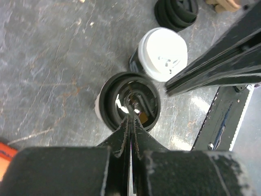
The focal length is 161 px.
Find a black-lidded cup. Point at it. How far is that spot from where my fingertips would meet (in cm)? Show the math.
Where the fingertips would meet: at (131, 118), depth ≈ 14.9 cm
Black-lidded cup: at (110, 118), depth ≈ 19.3 cm
Ahead = object depth - fingertip depth = 19.3 - 14.9 = 4.4 cm
Right of the fingertips ≈ -2.5 cm
Down from the fingertips ≈ 0.6 cm
Straight-line distance = sqrt(ahead^2 + right^2 + down^2) = sqrt(4.4^2 + (-2.5)^2 + 0.6^2) = 5.1 cm
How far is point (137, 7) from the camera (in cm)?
35.7
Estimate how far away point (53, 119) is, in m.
0.274
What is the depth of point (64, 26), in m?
0.291
